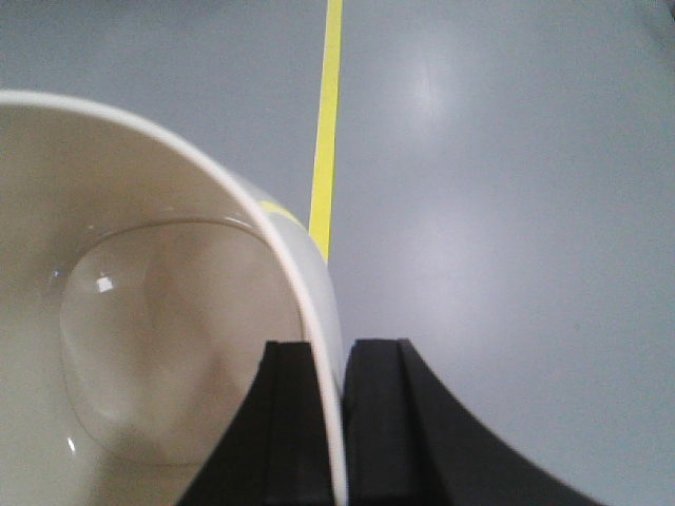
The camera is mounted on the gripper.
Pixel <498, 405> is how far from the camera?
Pixel <498, 405> sits 114.8 cm from the camera.
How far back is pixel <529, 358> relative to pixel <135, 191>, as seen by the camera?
From the camera, pixel <529, 358> is more distant than pixel <135, 191> by 102.0 cm.
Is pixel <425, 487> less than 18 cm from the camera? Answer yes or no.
Yes
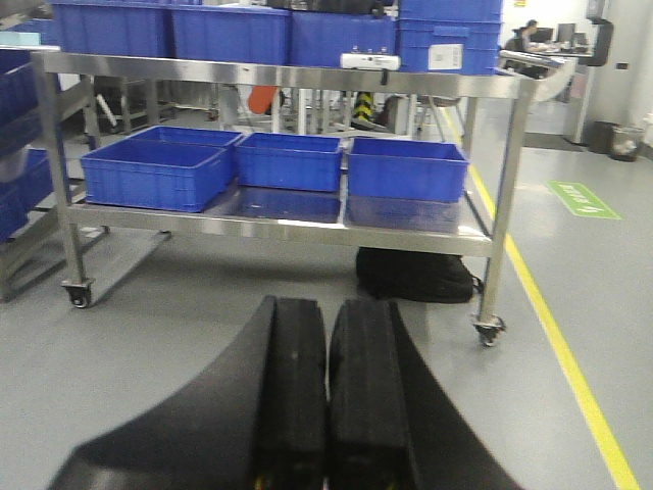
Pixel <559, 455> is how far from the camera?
Pixel <559, 455> sits 134.0 cm from the camera.
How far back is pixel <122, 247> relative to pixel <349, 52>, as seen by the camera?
From the camera, pixel <122, 247> is more distant than pixel <349, 52> by 88.5 cm.
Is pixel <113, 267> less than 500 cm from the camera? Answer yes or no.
Yes
